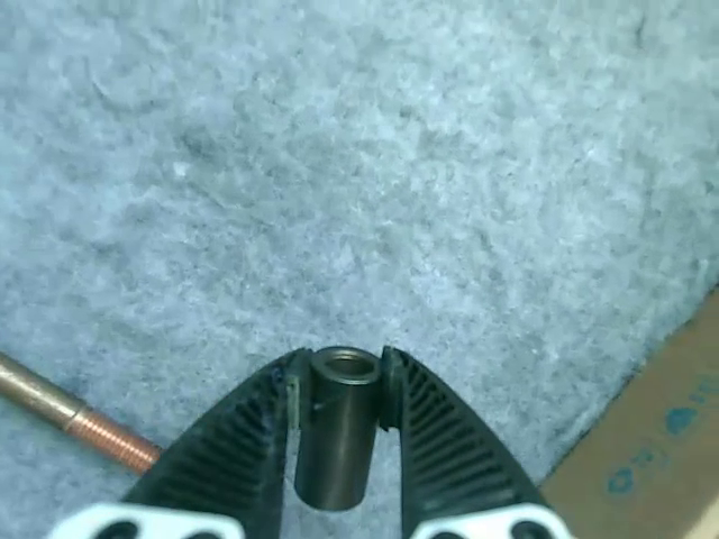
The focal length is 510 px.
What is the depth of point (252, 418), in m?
0.098
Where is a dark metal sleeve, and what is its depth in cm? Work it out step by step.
Position in the image: (338, 431)
Edge pixels: (330, 510), (348, 348)
Size in pixels = √((348 − 330)² + (510 − 348)²) = 163 px
True size ≈ 3.7 cm
Distance from the camera = focal length × true size / size in pixels = 510 × 3.7 / 163 = 11.6 cm
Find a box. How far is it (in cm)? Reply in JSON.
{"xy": [663, 450], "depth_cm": 13.0}
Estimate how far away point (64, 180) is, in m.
0.143
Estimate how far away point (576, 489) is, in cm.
14.6
